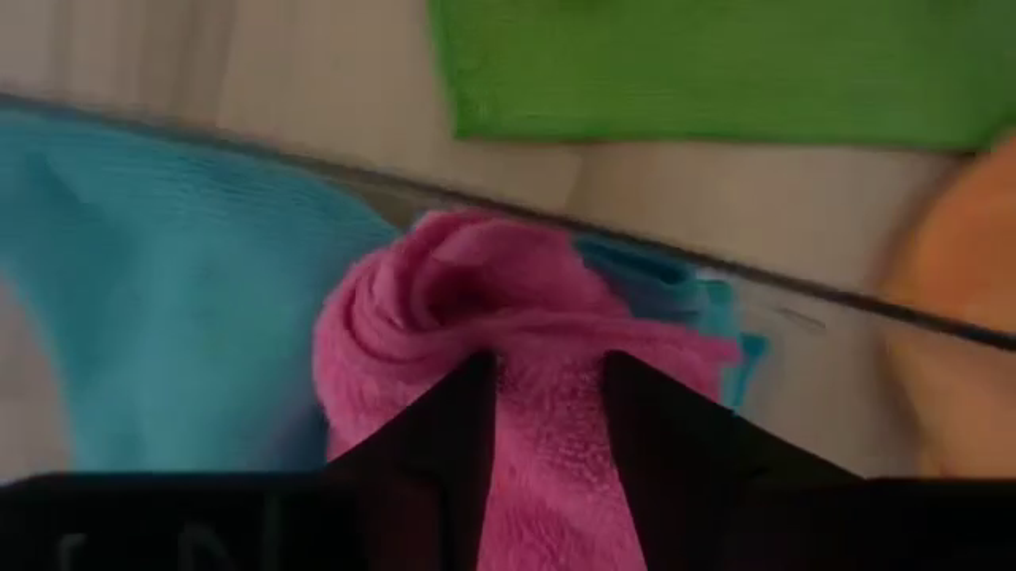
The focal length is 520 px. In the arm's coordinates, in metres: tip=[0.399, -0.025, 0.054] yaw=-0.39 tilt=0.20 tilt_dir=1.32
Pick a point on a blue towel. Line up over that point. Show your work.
Blue towel: pixel (159, 270)
Going straight down, the gripper lands at: (556, 366)
Error right in the picture ≈ -0.120 m
Error up in the picture ≈ 0.019 m
Picture right, in the arm's axes = (cos(yaw), sin(yaw)) = (cos(-0.39), sin(-0.39)) = (0.925, -0.380)
Picture up, in the arm's axes = (-sin(yaw), cos(yaw)) = (0.380, 0.925)
Move = error right * picture right + error up * picture up = -0.120 * (0.925, -0.380) + 0.019 * (0.380, 0.925) = (-0.104, 0.063) m
New position = tip + move = (0.399, -0.025) + (-0.104, 0.063) = (0.295, 0.038) m
Length of the move = sqrt((-0.104)^2 + 0.063^2) = 0.122 m
Lined up before moving (within 0.02 m)? 0.122 >= 0.02, so no
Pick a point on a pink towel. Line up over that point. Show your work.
Pink towel: pixel (548, 476)
Going straight down, the gripper lands at: (556, 366)
Error right in the picture ≈ -0.003 m
Error up in the picture ≈ -0.028 m
Picture right, in the arm's axes = (cos(yaw), sin(yaw)) = (cos(-0.39), sin(-0.39)) = (0.925, -0.380)
Picture up, in the arm's axes = (-sin(yaw), cos(yaw)) = (0.380, 0.925)
Move = error right * picture right + error up * picture up = -0.003 * (0.925, -0.380) + (-0.028) * (0.380, 0.925) = (-0.013, -0.025) m
New position = tip + move = (0.399, -0.025) + (-0.013, -0.025) = (0.386, -0.050) m
Length of the move = sqrt((-0.013)^2 + (-0.025)^2) = 0.028 m
Lined up before moving (within 0.02 m)? 0.028 >= 0.02, so no
